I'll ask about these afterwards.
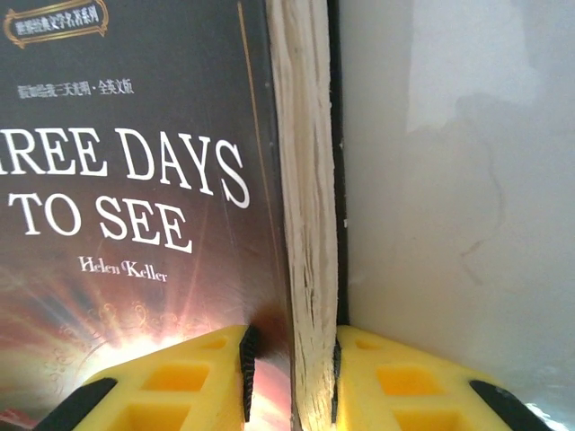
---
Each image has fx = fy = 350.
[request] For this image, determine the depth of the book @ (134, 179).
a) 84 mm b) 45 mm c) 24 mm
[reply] a
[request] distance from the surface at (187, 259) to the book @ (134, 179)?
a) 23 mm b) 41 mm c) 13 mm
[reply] a
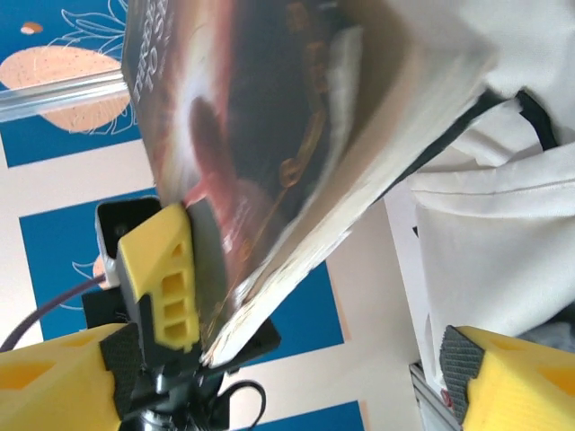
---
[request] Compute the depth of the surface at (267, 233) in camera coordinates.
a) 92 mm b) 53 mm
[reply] a
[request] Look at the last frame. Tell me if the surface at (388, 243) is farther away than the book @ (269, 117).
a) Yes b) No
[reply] a
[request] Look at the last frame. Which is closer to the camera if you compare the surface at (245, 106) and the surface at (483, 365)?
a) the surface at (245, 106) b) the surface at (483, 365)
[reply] b
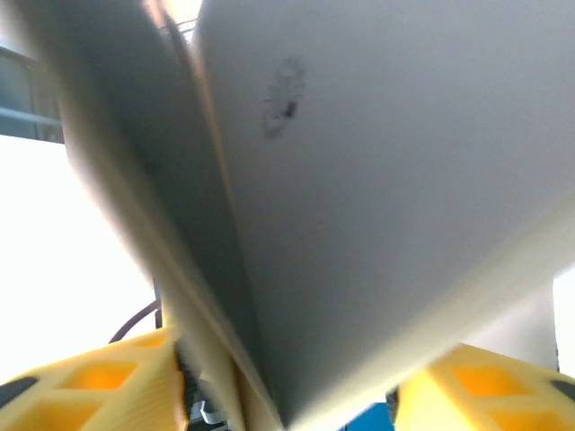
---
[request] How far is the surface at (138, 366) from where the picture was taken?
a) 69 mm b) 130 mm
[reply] a
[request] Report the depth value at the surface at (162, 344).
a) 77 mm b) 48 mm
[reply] a
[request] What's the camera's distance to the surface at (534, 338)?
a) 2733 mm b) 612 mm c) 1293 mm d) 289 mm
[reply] b
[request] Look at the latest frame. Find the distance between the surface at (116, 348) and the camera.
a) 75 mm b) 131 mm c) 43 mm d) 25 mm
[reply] a
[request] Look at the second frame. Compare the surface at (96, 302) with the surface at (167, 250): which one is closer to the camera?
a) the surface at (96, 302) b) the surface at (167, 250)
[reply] b
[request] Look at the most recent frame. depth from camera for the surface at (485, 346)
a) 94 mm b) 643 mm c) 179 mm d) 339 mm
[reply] b
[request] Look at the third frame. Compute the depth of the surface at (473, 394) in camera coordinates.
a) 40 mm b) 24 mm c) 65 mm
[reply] c
